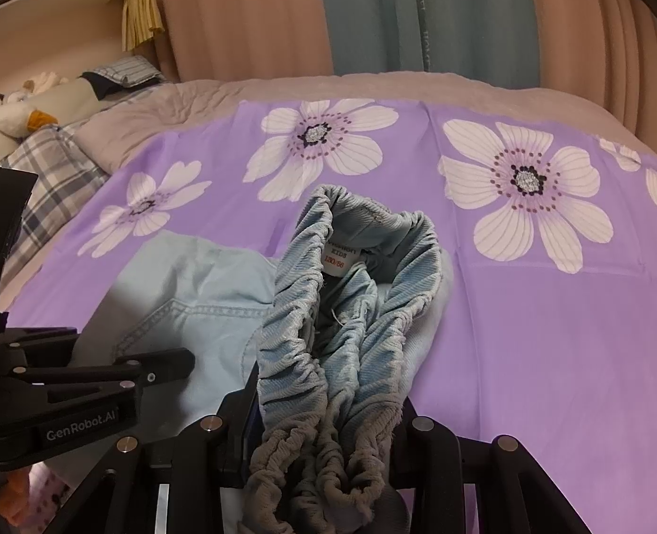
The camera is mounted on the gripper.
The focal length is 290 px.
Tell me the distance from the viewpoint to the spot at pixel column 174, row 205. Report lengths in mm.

361 mm

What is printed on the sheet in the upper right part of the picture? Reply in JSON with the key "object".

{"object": "flower"}

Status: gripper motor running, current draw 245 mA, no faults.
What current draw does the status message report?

245 mA

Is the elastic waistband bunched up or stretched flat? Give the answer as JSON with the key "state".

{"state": "bunched up"}

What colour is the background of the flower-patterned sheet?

The flower-patterned sheet has a purple background.

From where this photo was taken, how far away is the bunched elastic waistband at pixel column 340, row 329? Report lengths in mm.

111 mm

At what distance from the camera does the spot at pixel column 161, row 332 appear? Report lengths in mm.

134 mm

